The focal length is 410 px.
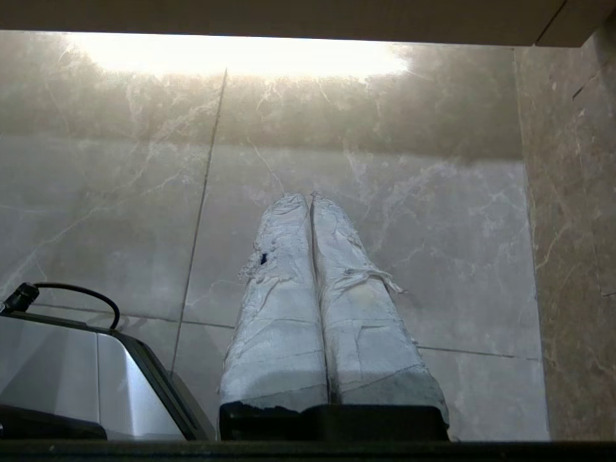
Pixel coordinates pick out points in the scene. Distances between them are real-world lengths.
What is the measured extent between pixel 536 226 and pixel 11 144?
92.7 cm

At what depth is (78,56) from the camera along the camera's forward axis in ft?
2.554

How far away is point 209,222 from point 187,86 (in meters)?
0.270

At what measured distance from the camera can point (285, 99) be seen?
76.8cm

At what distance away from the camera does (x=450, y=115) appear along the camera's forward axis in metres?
0.790

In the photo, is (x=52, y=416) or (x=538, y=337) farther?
(x=538, y=337)

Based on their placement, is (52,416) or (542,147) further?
(542,147)

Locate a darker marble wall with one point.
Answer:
(604, 225)

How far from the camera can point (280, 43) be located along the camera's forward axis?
817 millimetres

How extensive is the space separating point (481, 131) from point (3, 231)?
34.22 inches

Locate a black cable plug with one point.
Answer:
(21, 297)

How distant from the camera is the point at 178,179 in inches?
27.65

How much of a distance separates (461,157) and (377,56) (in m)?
0.260

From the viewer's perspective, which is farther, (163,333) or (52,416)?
(163,333)

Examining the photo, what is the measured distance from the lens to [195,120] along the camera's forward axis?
0.734 meters

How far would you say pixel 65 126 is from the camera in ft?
2.383

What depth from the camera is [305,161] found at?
0.733 metres

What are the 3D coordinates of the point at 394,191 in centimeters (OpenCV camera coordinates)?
(14.8, -6.9, 73.7)

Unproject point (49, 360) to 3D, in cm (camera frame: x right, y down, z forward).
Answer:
(-27.6, 13.9, 41.5)
